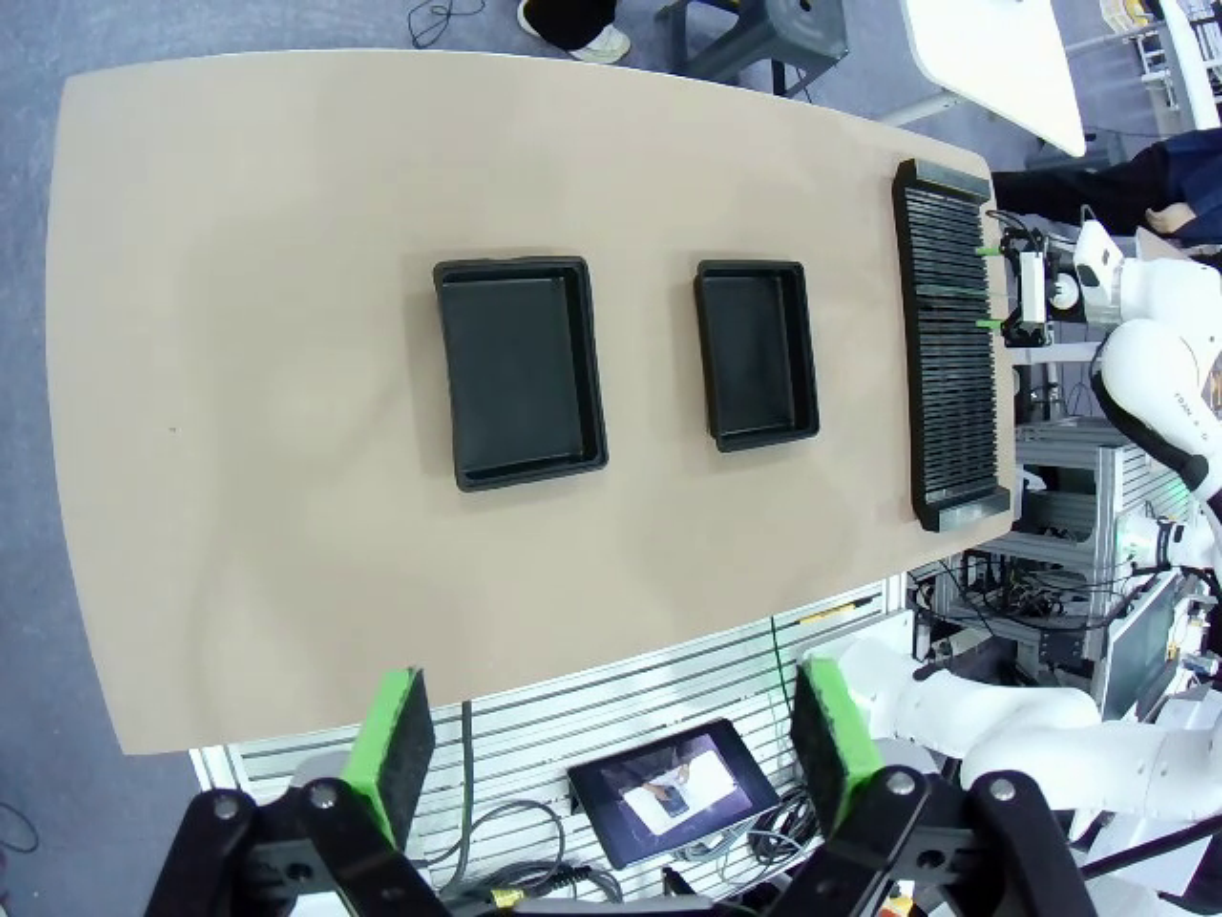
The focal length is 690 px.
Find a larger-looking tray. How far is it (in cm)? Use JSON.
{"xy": [518, 373], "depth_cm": 60.1}
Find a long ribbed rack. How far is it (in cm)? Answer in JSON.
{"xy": [953, 344], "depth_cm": 83.8}
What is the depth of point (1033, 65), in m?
0.998
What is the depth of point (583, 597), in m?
0.649
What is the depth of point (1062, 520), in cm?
185.7
